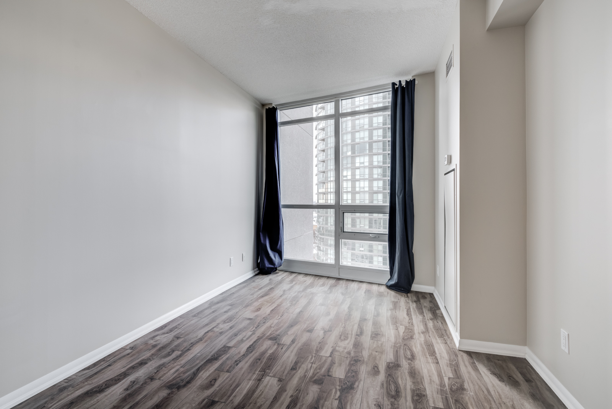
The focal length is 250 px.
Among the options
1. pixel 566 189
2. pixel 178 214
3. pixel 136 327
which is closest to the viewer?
pixel 566 189

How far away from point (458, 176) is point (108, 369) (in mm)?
2924

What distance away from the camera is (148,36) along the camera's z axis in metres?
2.28

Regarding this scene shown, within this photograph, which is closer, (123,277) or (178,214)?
(123,277)

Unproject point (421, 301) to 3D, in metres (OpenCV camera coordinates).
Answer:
(1.33, 1.12, 2.94)

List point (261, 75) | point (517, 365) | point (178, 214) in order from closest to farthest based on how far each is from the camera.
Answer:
point (517, 365), point (178, 214), point (261, 75)

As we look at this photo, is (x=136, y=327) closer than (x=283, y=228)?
Yes

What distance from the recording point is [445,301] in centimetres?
260

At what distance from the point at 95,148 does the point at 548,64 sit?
10.2ft

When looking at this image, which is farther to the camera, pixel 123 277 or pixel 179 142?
pixel 179 142

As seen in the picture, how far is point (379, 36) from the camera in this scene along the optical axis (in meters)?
2.50

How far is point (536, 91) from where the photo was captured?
68.4 inches

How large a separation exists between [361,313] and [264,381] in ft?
4.29

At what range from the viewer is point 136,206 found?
216 centimetres

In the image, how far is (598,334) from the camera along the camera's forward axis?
4.02 feet

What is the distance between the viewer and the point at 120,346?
2018mm

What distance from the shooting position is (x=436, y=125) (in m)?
3.10

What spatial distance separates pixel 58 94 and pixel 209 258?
1988 mm

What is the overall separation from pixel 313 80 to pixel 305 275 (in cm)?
282

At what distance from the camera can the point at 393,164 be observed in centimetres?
334

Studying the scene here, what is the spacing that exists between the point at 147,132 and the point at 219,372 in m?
2.03

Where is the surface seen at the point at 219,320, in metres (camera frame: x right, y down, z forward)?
(-0.84, 1.13, 2.48)

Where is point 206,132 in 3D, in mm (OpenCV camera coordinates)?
(-1165, -842, 2988)
